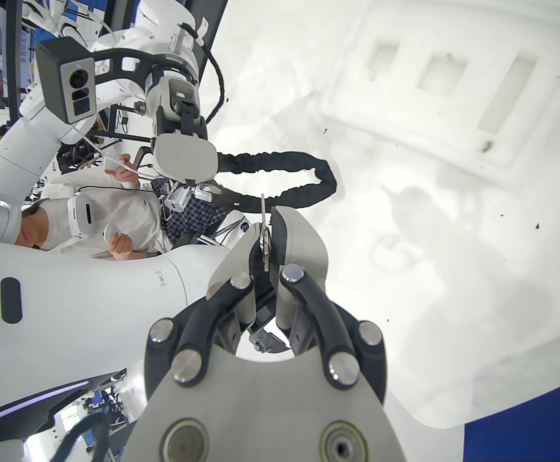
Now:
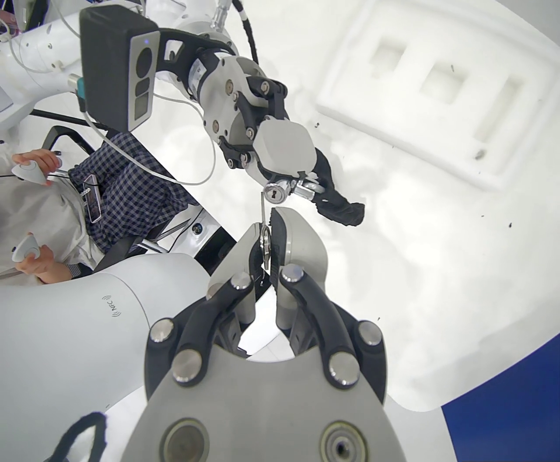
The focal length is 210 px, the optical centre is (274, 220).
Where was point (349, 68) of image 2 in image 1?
[347, 75]
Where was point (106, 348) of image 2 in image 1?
[155, 308]
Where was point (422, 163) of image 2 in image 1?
[428, 160]
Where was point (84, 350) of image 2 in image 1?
[140, 306]
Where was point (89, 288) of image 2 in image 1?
[150, 265]
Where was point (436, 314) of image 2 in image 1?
[450, 322]
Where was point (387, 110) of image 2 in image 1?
[383, 110]
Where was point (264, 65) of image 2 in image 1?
[280, 83]
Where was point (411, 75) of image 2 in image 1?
[407, 72]
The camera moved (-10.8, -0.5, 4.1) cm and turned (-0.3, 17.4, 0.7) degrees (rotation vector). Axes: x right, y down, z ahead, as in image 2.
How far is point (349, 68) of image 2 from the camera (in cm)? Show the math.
In image 1: (347, 75)
Lens distortion: too large to triangulate
Estimated depth ≈ 32.4 cm
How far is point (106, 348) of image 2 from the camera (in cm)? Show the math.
In image 1: (155, 308)
Lens distortion: too large to triangulate
Estimated depth ≈ 27.5 cm
